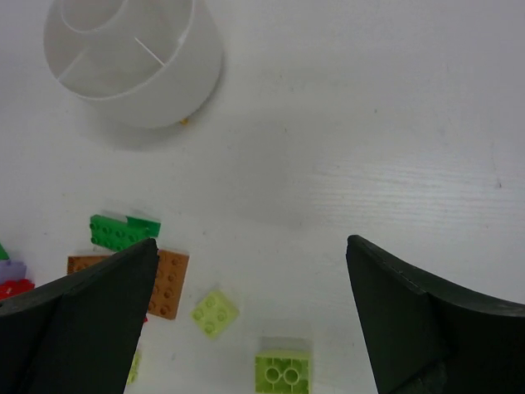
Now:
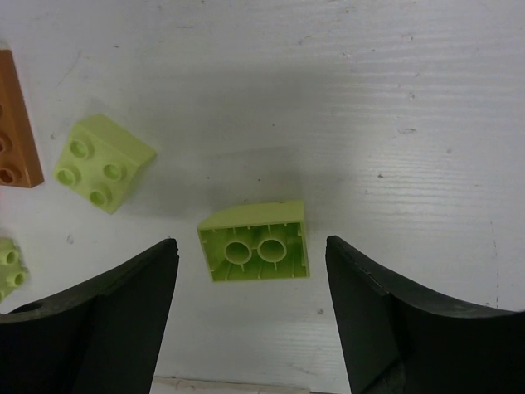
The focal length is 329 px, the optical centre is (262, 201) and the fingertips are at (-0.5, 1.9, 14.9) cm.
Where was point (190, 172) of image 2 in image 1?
[254, 326]
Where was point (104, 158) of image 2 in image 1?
[218, 308]
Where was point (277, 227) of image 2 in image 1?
[296, 362]
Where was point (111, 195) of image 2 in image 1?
[216, 329]
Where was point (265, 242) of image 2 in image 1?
[288, 370]
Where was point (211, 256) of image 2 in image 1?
[258, 375]
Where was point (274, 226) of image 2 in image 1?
[294, 360]
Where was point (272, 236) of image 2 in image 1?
[292, 367]
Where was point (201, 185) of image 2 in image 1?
[259, 335]
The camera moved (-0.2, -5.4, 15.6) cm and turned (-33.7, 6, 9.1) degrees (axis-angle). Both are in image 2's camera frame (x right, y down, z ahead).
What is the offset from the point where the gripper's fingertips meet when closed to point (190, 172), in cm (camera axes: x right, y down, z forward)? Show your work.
Match in image 1: (254, 326)
Lens distortion: small
Corrected for the turn = (254, 326) rotated by (33.7, -6, -9.1) degrees = (223, 129)
Parallax in y = 129 - 172 = -43 px
Pixels from centre = 129 - 201 = -72 px
Depth = (focal length × move down - pixels from centre × move ahead) / parallax = (329 × (-5.4) - (-72) × 15.6) / (-43) = (-1776.6 - (-1123.2)) / (-43) = -653.4 / (-43) = 15.2 cm
Right of the camera = (x - centre x) × depth / focal length = (190 - 262) × 15.2 / 329 = -3.3 cm
Down from the camera = (y - centre y) × depth / focal length = (172 - 201) × 15.2 / 329 = -1.3 cm
From the fingertips = (right, down, depth) - fingertips = (-3.3, -1.3, 15.2) - (-0.5, 1.9, 14.9) = (-2.8, -3.2, 0.3) cm
Between the fingers? no
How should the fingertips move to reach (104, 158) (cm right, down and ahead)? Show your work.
Match in image 1: (218, 308)
Lens distortion: small
Corrected for the turn = (218, 308) rotated by (33.7, -6, -9.1) degrees = (184, 118)
Parallax in x = 184 - 104 = 80 px
Pixels from centre = 184 - 262 = -78 px
Depth = (focal length × move right - pixels from centre × move ahead) / parallax = (329 × (-0.2) - (-78) × 15.6) / 80 = (-65.8 - (-1216.8)) / 80 = 1151 / 80 = 14.4 cm
Right of the camera = (x - centre x) × depth / focal length = (104 - 262) × 14.4 / 329 = -6.9 cm
Down from the camera = (y - centre y) × depth / focal length = (158 - 201) × 14.4 / 329 = -1.9 cm
From the fingertips = (right, down, depth) - fingertips = (-6.9, -1.9, 14.4) - (-0.5, 1.9, 14.9) = (-6.4, -3.8, -0.5) cm
Between the fingers? no
